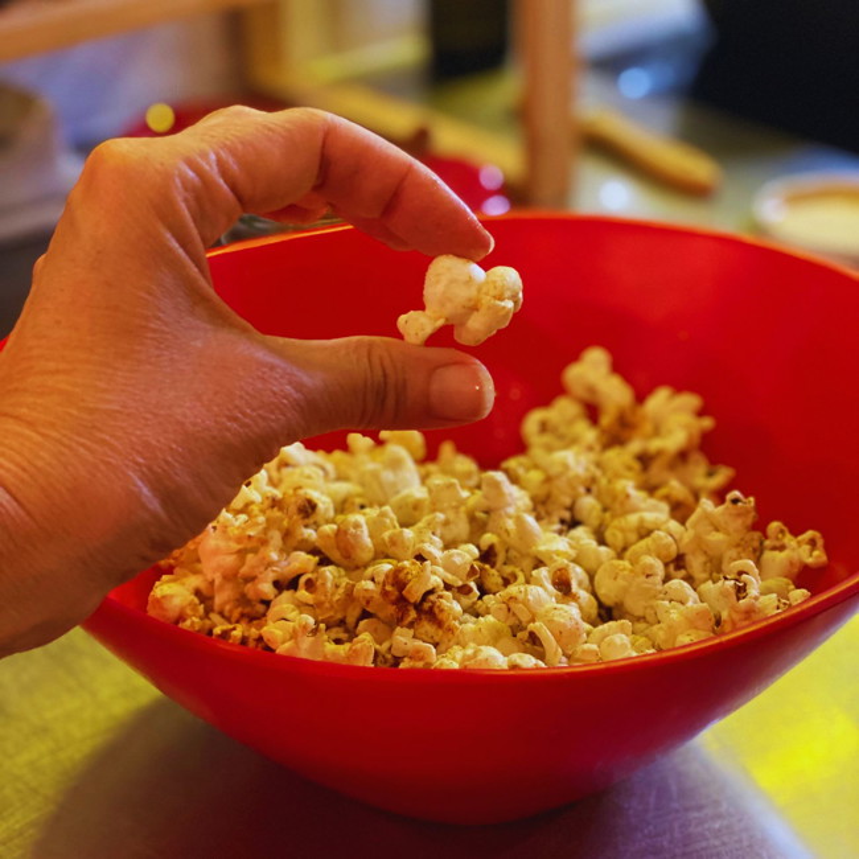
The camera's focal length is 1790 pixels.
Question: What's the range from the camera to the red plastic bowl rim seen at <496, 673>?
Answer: 52.9 centimeters

